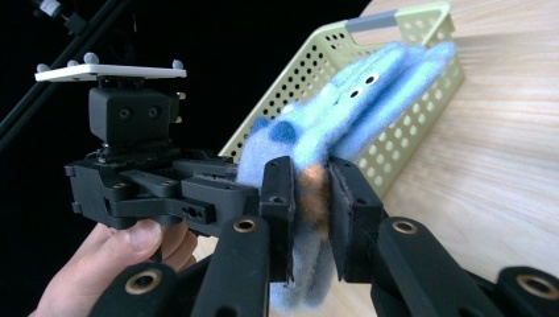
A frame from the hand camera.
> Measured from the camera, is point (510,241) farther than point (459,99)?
nope
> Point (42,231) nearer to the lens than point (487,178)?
nope
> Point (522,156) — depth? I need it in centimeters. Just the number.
22.0
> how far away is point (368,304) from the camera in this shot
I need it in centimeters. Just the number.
23.7
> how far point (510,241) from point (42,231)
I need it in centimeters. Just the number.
113.0
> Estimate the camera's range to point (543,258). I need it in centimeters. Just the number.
18.1
